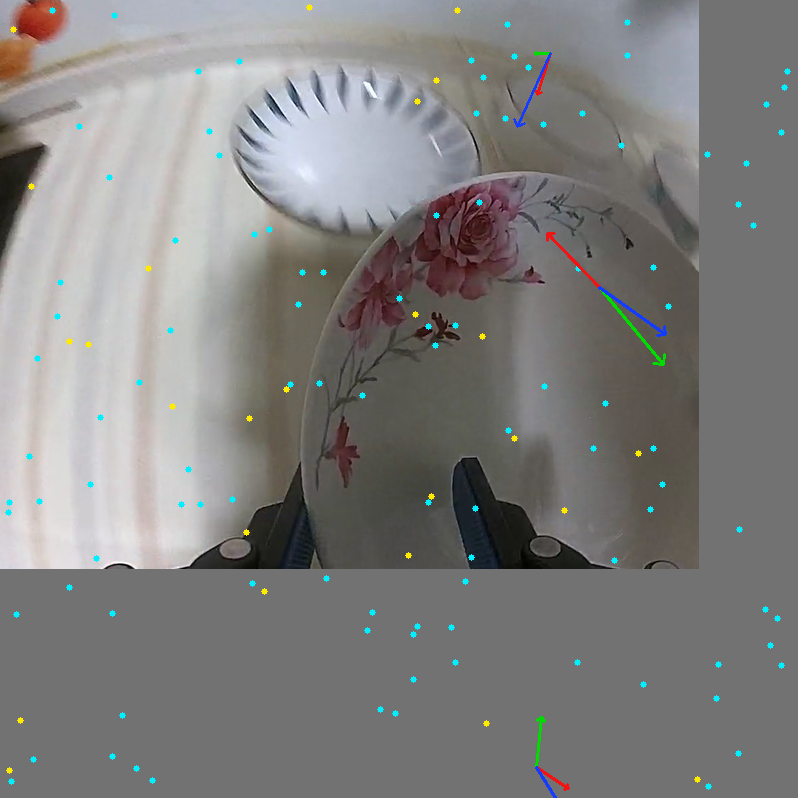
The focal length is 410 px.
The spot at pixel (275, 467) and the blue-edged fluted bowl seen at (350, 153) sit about 24.2 cm from each other.
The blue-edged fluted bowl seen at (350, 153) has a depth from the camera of 32.7 cm.
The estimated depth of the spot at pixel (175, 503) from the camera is 19.8 cm.
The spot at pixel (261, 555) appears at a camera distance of 6.9 cm.
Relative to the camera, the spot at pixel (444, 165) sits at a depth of 33.3 cm.
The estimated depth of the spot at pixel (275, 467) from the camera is 21.5 cm.
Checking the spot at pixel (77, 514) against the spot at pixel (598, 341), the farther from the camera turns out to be the spot at pixel (77, 514).
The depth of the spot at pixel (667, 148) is 43.5 cm.
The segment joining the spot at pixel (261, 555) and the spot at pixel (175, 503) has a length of 16.9 cm.
